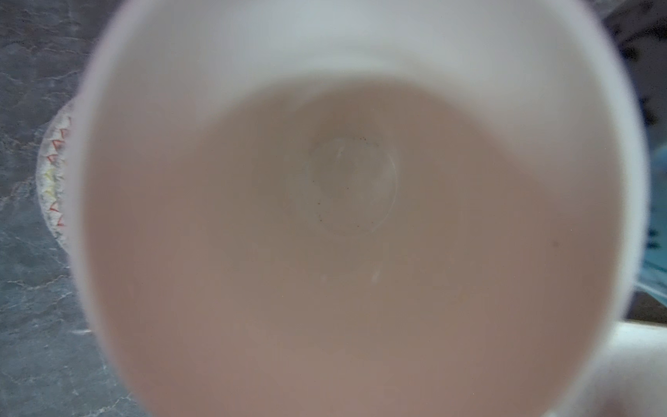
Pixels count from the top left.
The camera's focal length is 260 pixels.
Find the depth of point 636,329.
153mm
Please identify which of point 53,27 and point 323,350 is nearest the camera.
point 323,350
closer to camera: point 375,398 or point 71,7?
point 375,398
From the camera, how far is point 631,410?
158mm
